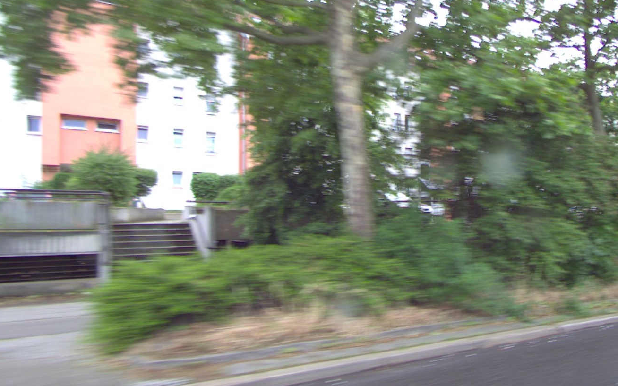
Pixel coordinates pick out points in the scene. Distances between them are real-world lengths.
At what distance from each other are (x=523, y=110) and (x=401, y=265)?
10.2ft

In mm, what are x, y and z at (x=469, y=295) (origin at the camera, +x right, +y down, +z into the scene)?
(2322, 1418, 6491)

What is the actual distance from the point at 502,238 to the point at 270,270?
156 inches

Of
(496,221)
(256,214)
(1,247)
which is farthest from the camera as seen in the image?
(256,214)

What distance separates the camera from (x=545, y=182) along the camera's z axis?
7.02 meters

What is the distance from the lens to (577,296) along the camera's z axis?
21.7 ft

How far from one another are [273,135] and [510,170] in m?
8.46

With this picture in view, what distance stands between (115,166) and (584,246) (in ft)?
55.5

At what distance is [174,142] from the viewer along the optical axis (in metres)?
31.4

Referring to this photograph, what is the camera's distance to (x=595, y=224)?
789 cm

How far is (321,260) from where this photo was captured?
6.15 m

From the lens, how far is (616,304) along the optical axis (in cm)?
683

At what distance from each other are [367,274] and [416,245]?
3.78 ft

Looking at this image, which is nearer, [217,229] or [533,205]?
[533,205]

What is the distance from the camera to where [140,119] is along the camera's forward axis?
30.5 m

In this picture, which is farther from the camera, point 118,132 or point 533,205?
point 118,132

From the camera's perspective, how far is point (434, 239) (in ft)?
20.5

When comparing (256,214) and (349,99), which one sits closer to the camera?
(349,99)

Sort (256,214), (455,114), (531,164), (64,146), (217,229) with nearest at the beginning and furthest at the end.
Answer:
(455,114) < (531,164) < (256,214) < (217,229) < (64,146)

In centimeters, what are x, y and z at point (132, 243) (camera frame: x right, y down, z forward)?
(-541, 151, 1491)

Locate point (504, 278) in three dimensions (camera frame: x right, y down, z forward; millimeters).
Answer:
(3155, 1331, 7219)

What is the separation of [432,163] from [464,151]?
1.68ft

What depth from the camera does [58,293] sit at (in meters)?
10.5
